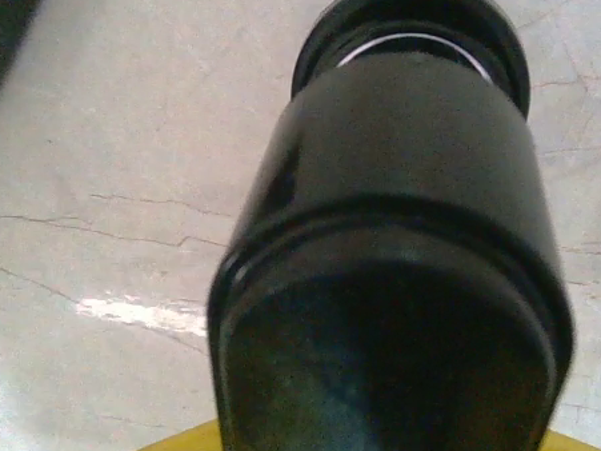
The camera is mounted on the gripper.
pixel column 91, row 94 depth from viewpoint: 12.3 cm.
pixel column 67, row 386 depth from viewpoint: 15.6 cm.
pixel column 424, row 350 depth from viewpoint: 4.1 cm.
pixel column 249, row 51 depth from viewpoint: 11.2 cm.
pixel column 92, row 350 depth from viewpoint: 14.9 cm.
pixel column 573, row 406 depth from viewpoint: 12.0 cm.
